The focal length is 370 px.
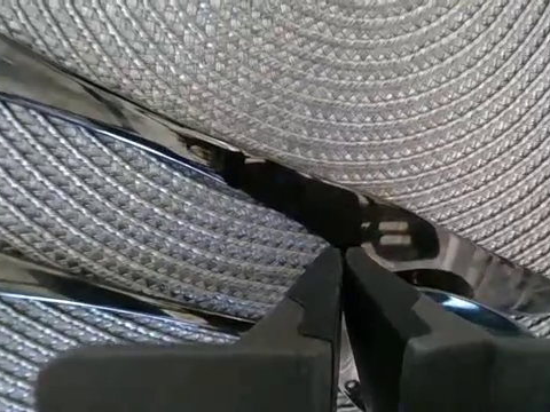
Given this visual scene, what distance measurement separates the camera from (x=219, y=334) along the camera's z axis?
0.363 ft

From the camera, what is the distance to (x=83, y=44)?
99mm

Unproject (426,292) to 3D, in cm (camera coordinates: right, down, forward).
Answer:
(4.8, 2.7, 11.4)

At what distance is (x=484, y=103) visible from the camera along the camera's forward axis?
0.11m

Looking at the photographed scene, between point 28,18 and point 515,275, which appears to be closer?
point 28,18

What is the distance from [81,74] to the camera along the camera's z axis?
100 millimetres

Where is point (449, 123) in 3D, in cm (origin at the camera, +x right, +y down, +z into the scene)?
(5.4, -2.6, 11.1)

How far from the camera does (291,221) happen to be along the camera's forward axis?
109 millimetres

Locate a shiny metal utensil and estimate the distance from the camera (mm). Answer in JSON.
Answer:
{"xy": [398, 247], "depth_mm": 112}

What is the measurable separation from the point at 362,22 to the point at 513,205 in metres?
0.07

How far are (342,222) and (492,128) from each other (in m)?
0.06

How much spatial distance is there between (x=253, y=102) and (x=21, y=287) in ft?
0.26

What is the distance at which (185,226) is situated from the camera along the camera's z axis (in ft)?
0.35

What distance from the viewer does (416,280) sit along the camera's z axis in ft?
0.37

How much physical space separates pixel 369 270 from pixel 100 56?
0.09 metres

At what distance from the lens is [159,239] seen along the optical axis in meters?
0.11
